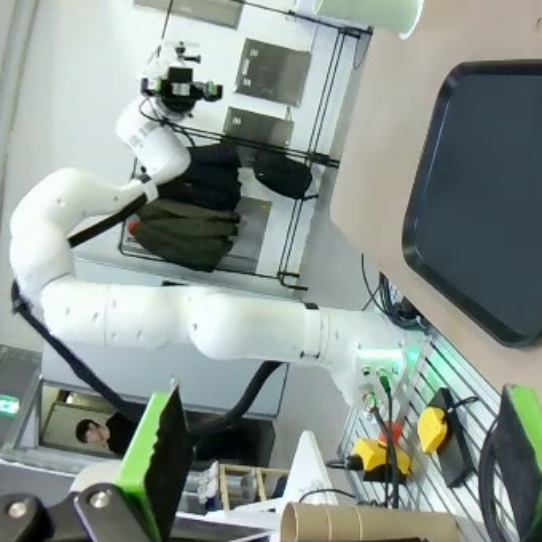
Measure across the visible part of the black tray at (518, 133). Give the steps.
True size ~ 26.4 cm
Opposite edges: (470, 315), (538, 61)
Size in pixels = sqrt((538 - 470)**2 + (315 - 61)**2) = 263 px
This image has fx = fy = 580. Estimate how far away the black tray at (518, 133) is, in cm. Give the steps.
Depth = focal length * true size / size in pixels = 580 * 26.4 / 263 = 58.2 cm
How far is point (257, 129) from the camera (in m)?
4.38
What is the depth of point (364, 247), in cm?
93.4
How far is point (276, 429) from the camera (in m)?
4.55
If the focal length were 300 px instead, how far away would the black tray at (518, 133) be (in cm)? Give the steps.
Depth = focal length * true size / size in pixels = 300 * 26.4 / 263 = 30.1 cm
